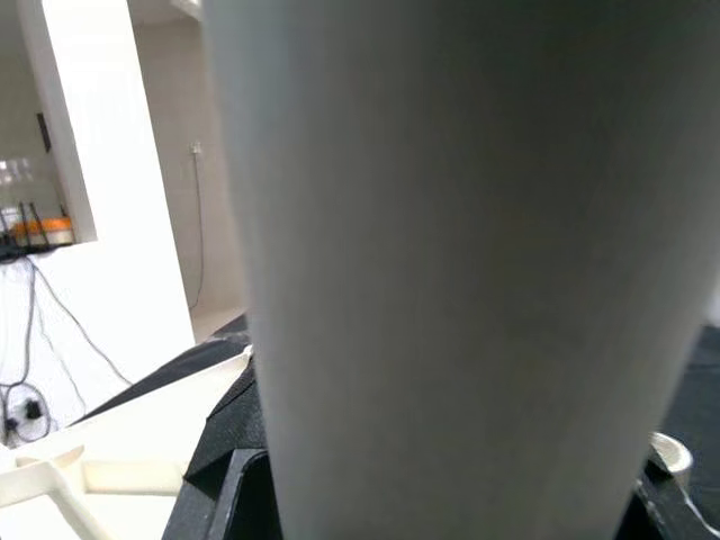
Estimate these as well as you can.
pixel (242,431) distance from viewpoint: 6.8 cm.
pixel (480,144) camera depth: 4.0 cm.
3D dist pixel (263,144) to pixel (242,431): 4.4 cm.
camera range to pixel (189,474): 6.3 cm.
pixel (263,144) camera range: 4.7 cm.
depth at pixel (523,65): 3.8 cm.
